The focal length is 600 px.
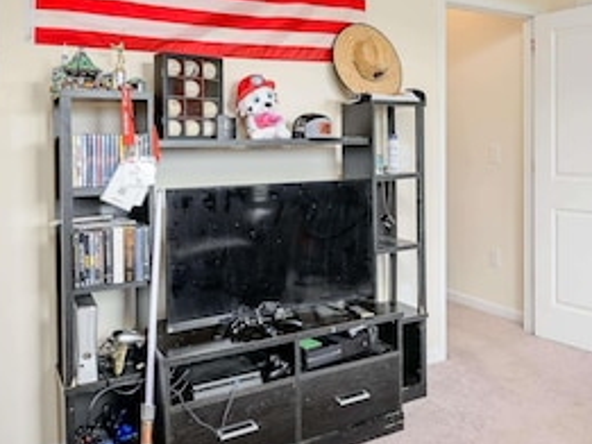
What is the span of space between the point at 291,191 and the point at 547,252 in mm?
1974

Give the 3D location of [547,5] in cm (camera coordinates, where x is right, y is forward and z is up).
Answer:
(171, 374, 147)

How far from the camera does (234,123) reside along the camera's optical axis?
8.88 ft

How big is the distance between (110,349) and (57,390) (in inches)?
13.1

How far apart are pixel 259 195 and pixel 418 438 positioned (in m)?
1.26

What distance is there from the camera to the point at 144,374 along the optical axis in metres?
2.49

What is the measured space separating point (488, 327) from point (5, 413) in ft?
9.34

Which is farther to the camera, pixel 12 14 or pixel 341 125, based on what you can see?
pixel 341 125

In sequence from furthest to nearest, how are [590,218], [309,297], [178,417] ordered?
[590,218] → [309,297] → [178,417]

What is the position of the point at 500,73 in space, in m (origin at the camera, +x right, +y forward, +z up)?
(1.47, 4.06, 1.07)

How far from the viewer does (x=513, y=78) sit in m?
3.95

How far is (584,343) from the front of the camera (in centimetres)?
360

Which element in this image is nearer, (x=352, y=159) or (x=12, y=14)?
(x=12, y=14)

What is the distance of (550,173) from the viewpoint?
3682mm

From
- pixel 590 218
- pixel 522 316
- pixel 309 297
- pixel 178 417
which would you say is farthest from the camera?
pixel 522 316

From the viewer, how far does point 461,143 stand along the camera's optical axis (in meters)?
4.49

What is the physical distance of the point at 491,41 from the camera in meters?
4.12

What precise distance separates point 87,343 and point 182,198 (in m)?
0.62

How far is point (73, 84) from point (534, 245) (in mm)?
2919

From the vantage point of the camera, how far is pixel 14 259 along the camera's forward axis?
2.57 m

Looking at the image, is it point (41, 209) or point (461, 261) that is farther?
point (461, 261)

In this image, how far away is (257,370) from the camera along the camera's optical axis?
8.53 ft

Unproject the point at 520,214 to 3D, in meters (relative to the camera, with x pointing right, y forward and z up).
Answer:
(1.58, 4.06, 0.07)
